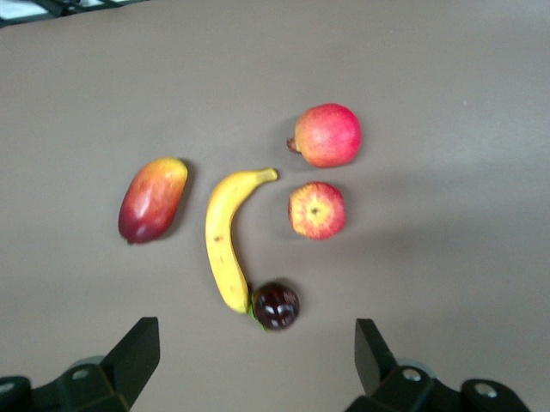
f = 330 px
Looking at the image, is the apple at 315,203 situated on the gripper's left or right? Right
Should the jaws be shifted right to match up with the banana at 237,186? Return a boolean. False
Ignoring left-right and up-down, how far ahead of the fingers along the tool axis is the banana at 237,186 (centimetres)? 25.4 cm
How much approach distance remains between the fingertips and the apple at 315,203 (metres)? 0.217 m
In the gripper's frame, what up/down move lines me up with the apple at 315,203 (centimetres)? Up by 5.0 cm
